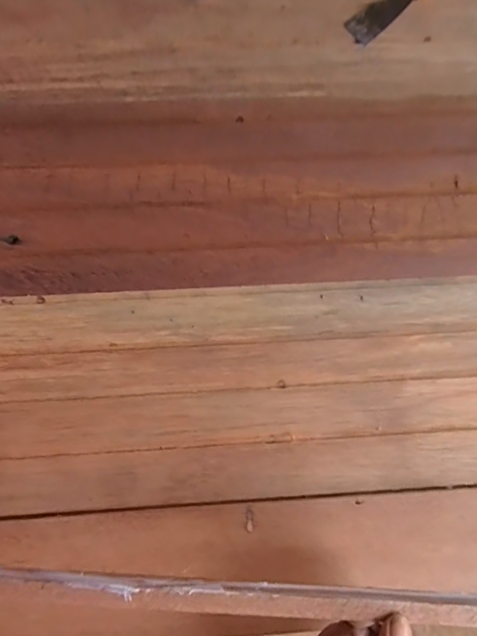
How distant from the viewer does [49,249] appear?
0.43m

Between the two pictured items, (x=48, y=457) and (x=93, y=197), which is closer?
(x=48, y=457)

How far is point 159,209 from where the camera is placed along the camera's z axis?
43.8 cm

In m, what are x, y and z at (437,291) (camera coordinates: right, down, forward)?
(0.201, -0.026, 0.425)

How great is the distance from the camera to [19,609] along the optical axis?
0.34 meters

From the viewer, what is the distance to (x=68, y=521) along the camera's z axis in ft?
1.18

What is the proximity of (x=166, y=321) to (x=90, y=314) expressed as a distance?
0.245 ft

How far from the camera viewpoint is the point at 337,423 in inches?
15.42

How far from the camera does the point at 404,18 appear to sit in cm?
50.0

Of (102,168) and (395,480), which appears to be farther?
(102,168)

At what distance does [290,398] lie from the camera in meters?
0.40

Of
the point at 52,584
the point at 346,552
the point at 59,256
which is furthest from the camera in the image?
the point at 59,256

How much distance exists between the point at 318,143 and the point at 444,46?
200 millimetres

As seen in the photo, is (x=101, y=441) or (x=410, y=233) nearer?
(x=101, y=441)

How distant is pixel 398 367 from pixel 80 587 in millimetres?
318

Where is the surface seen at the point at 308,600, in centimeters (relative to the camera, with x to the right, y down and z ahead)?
(4.7, 19.0, 27.4)

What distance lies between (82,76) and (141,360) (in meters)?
0.32

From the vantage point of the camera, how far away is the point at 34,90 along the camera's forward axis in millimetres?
472

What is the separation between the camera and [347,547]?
13.99 inches

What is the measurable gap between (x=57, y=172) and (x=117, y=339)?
19.0 cm

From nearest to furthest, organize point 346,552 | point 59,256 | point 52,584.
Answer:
1. point 52,584
2. point 346,552
3. point 59,256

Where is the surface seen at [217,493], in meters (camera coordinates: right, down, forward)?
(-0.019, 0.158, 0.372)

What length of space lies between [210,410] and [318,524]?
5.43 inches
